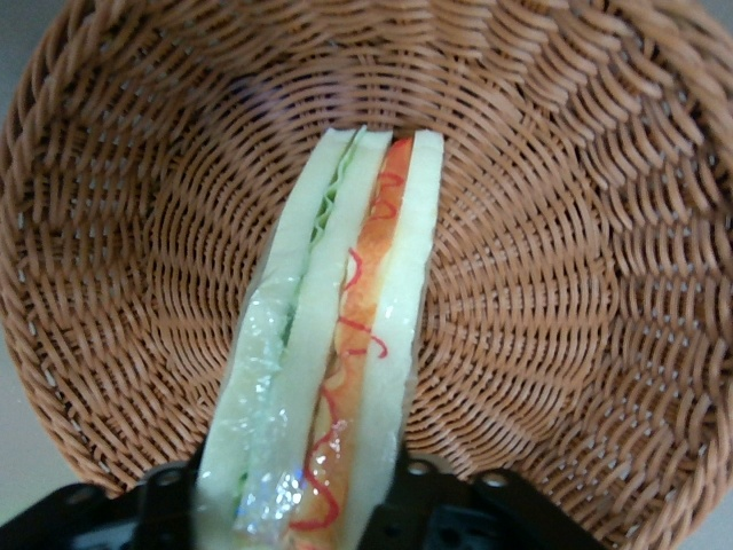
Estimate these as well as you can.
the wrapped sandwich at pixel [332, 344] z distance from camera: 12.0cm
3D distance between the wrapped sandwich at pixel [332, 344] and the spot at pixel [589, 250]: 12.0cm
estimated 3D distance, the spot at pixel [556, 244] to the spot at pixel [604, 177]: 3.1cm
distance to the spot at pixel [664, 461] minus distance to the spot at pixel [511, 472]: 6.1cm
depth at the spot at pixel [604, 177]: 16.9cm
